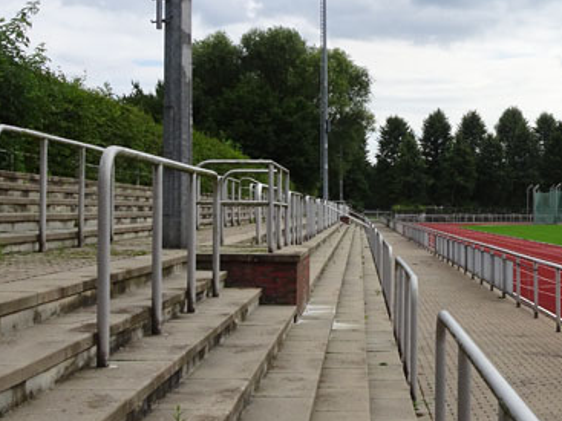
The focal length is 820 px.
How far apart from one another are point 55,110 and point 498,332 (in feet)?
26.8

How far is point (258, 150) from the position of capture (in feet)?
200

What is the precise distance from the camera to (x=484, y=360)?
308 centimetres

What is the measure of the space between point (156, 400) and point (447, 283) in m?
15.0

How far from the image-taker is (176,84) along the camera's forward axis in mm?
8235

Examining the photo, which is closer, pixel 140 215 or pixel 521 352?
pixel 521 352

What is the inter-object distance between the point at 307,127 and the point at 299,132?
74cm

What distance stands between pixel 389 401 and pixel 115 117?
13.0 m

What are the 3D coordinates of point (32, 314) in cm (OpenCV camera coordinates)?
(-124, 53, 442)

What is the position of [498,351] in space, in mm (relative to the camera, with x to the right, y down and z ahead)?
(2630, 1717, 9666)

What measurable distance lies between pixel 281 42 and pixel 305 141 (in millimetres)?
10368

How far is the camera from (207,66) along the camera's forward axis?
67.6m

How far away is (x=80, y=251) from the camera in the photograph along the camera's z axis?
322 inches

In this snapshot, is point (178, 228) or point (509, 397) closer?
point (509, 397)

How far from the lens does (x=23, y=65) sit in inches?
530

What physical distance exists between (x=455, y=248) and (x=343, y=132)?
47.9 metres

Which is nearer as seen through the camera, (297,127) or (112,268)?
(112,268)

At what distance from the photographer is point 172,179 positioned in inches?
294

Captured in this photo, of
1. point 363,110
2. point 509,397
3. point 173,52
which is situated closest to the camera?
point 509,397

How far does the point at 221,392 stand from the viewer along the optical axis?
420 centimetres

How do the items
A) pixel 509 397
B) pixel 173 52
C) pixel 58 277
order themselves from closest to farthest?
pixel 509 397, pixel 58 277, pixel 173 52

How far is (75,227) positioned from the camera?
9336mm

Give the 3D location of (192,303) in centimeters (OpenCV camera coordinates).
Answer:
(-61, 66, 602)
